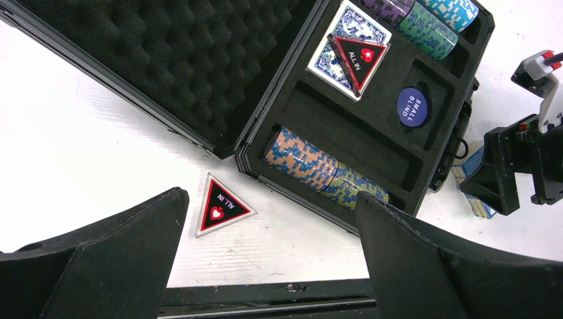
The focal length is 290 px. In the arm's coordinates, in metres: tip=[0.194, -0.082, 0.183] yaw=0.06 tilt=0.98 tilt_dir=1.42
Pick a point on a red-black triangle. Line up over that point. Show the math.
Red-black triangle: pixel (226, 209)
Spot straight below the gripper: (229, 187)
Offset right in the picture ≈ -0.004 m
Offset up in the picture ≈ -0.023 m
Picture right, in the arm's axes = (cos(yaw), sin(yaw)) = (cos(0.06), sin(0.06)) = (0.998, 0.060)
Picture up, in the arm's axes = (-sin(yaw), cos(yaw)) = (-0.060, 0.998)
Move = offset right * picture right + offset up * picture up = -0.004 * (0.998, 0.060) + (-0.023) * (-0.060, 0.998) = (-0.003, -0.023) m
Goal = tip + move = (0.194, -0.082) + (-0.003, -0.023) = (0.191, -0.105) m
Length of the move = sqrt((-0.003)^2 + (-0.023)^2) = 0.023 m
Lined up before moving (within 0.02 m)? 0.023 >= 0.02, so no
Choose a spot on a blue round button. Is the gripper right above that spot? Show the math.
Blue round button: pixel (411, 101)
Spot straight below the gripper: (229, 187)
Offset right in the picture ≈ 0.213 m
Offset up in the picture ≈ 0.105 m
Picture right, in the arm's axes = (cos(yaw), sin(yaw)) = (cos(0.06), sin(0.06)) = (0.998, 0.060)
Picture up, in the arm's axes = (-sin(yaw), cos(yaw)) = (-0.060, 0.998)
Move = offset right * picture right + offset up * picture up = 0.213 * (0.998, 0.060) + 0.105 * (-0.060, 0.998) = (0.206, 0.118) m
Goal = tip + move = (0.194, -0.082) + (0.206, 0.118) = (0.400, 0.036) m
Length of the move = sqrt(0.206^2 + 0.118^2) = 0.237 m
Lined up (within 0.02 m)? 0.237 >= 0.02, so no
